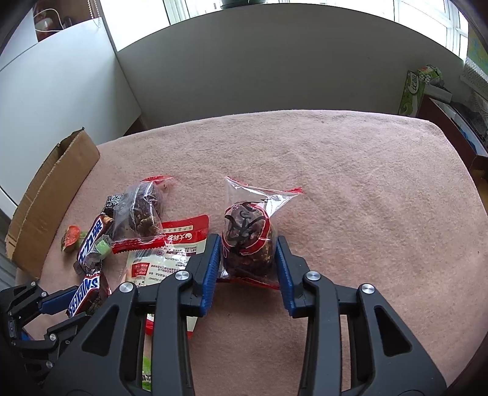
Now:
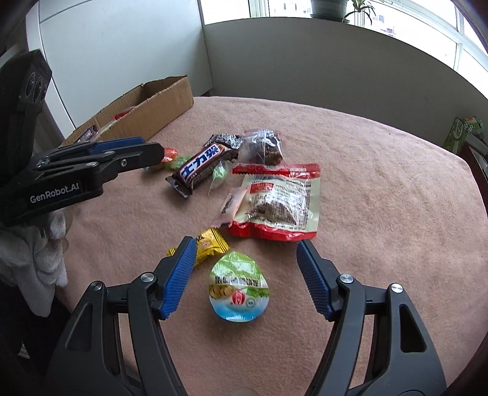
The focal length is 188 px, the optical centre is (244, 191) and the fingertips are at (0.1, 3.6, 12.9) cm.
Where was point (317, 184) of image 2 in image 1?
[201, 249]
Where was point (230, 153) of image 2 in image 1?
[111, 226]
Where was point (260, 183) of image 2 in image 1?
[138, 263]
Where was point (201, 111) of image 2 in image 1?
[105, 163]
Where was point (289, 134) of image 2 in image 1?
[180, 172]
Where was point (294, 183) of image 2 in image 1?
[175, 254]
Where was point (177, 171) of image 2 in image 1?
[77, 257]
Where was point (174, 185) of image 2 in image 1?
[78, 272]
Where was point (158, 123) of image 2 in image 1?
[67, 193]
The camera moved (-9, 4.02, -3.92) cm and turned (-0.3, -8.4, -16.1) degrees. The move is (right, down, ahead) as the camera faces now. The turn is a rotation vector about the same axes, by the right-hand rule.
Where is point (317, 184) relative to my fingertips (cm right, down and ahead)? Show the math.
Same point in image 1: (201, 249)
Lens distortion: small
Corrected for the turn = (201, 249) rotated by (0.3, 8.4, 16.1) degrees = (215, 236)
Shift in x = 215 - 317 = -102 px
Pixels from centre = 215 - 244 = -29 px
Depth = (focal length * move right - pixels from centre * move ahead) / shift = (188 * (-9) - (-29) * (-3.92)) / (-102) = (-1692 - 113.68) / (-102) = -1805.68 / (-102) = 17.7 cm
Right of the camera ≈ 7.1 cm
Down from the camera ≈ -0.7 cm
Offset = (right, down, depth) - fingertips = (7.1, -0.7, 17.7) - (0.1, 3.6, 12.9) = (7.0, -4.3, 4.8) cm
Between the fingers? no
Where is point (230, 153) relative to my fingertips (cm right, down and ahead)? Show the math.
Same point in image 1: (111, 226)
Lens distortion: too large to triangulate
Estimated depth ≈ 19.8 cm
Right of the camera ≈ -1.5 cm
Down from the camera ≈ -4.2 cm
Offset = (right, down, depth) - fingertips = (-1.5, -4.2, 19.8) - (0.1, 3.6, 12.9) = (-1.6, -7.8, 6.9) cm
Between the fingers? no
